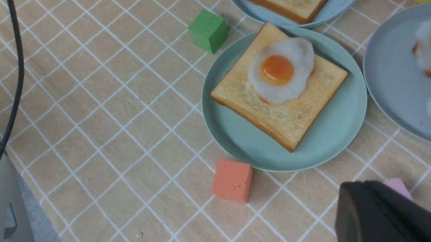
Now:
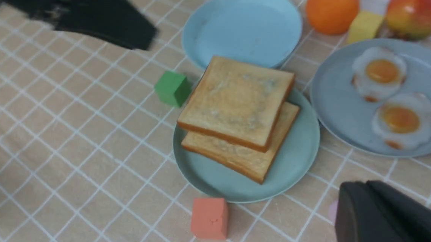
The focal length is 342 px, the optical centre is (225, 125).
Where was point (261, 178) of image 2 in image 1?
[292, 146]
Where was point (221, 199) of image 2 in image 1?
[247, 165]
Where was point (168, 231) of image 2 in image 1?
[188, 185]
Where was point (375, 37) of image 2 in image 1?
out of view
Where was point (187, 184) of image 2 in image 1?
[212, 140]
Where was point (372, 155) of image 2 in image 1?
[420, 139]
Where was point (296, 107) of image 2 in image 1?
[344, 73]
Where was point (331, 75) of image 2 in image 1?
[390, 39]
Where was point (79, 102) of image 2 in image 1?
[108, 33]
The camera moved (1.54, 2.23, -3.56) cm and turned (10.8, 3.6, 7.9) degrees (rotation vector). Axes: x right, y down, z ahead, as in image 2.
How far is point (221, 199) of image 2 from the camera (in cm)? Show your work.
Same point in image 1: (247, 165)
Lens distortion: small
With the camera's turn undone = (247, 165) rotated by (-10.8, -3.6, -7.9) degrees = (236, 230)
Parallax in y = 230 − 199 = 31 px
Pixels from centre = 230 − 125 = 105 px
Depth = (focal length × move down − pixels from centre × move ahead) ÷ parallax = (342 × 2.23 − 105 × (-3.56)) ÷ 31 = (762.66 − (-373.8)) ÷ 31 = 1136.46 ÷ 31 = 36.7 cm
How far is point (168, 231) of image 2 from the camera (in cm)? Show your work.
Same point in image 1: (188, 185)
Lens distortion: small
With the camera's turn undone = (188, 185) rotated by (-10.8, -3.6, -7.9) degrees = (177, 262)
Parallax in y = 262 − 231 = 31 px
Pixels from centre = 262 − 125 = 137 px
Depth = (focal length × move down − pixels from centre × move ahead) ÷ parallax = (342 × 2.23 − 137 × (-3.56)) ÷ 31 = (762.66 − (-487.72)) ÷ 31 = 1250.38 ÷ 31 = 40.3 cm
